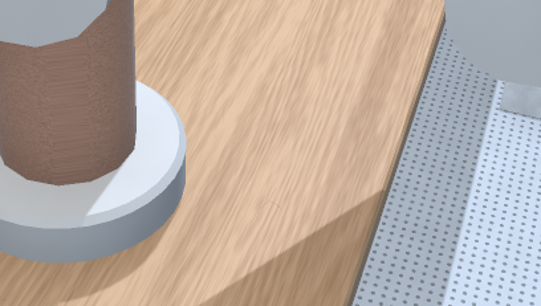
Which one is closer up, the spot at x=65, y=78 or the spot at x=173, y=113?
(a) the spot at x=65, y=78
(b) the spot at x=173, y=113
(a) the spot at x=65, y=78

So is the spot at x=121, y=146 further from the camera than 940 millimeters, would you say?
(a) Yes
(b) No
(b) No

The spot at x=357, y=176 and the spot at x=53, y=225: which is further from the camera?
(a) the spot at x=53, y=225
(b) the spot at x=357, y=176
(b) the spot at x=357, y=176

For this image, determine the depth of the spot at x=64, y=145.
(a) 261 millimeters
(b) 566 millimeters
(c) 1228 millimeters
(b) 566 millimeters

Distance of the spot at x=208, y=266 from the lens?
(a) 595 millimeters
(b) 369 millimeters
(a) 595 millimeters

